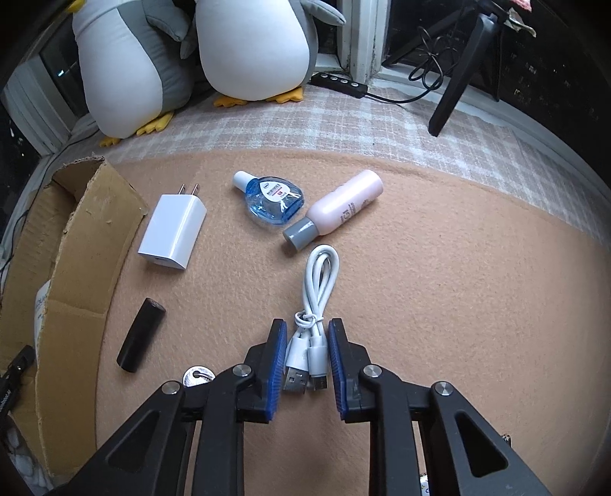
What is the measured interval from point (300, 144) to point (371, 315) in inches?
5.91

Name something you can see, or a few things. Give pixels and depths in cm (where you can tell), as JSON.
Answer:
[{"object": "blue bottle", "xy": [273, 198], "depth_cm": 14.1}, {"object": "white charger", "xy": [174, 233], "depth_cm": 13.1}, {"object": "black cylinder", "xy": [141, 336], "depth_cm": 11.8}, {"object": "pink bottle", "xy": [340, 206], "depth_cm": 13.6}, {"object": "bundled white cable", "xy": [315, 305]}]

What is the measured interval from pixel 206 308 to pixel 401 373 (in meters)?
0.123

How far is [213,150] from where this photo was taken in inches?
7.35

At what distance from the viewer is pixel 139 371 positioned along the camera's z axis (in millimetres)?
121

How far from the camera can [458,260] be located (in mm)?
139

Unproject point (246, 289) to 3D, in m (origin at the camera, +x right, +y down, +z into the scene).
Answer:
(-0.036, 0.015, 0.139)

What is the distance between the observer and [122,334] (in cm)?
13.0

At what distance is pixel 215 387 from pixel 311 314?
57 mm

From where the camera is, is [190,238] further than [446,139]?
No

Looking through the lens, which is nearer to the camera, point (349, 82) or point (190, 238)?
point (190, 238)

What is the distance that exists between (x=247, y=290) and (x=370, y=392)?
94 millimetres

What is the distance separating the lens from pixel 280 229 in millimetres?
152

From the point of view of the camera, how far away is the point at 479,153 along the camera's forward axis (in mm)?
180

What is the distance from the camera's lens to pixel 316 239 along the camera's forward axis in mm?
148

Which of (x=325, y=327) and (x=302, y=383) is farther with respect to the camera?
(x=325, y=327)

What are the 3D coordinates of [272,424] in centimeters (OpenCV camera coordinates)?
(-1.9, 9.0, 11.0)

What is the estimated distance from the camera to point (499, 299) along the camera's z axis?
4.99 inches
